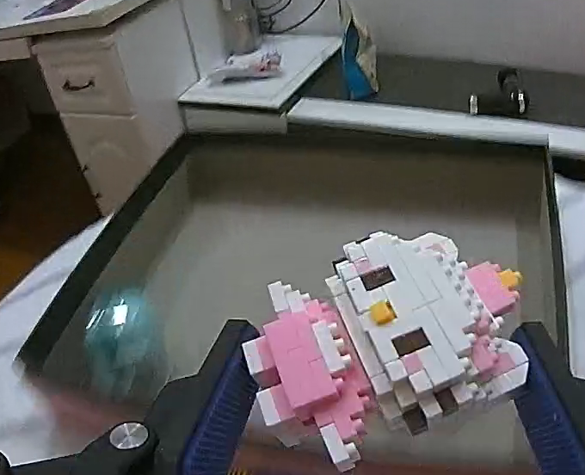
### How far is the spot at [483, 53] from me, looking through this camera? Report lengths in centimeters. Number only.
122.5

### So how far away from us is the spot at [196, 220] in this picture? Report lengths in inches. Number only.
16.3

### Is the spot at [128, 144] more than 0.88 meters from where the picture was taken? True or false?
True

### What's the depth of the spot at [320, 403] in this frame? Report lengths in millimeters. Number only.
92

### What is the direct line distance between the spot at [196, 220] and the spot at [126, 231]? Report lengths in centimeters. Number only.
7.1

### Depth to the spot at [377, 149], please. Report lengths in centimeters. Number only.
37.2

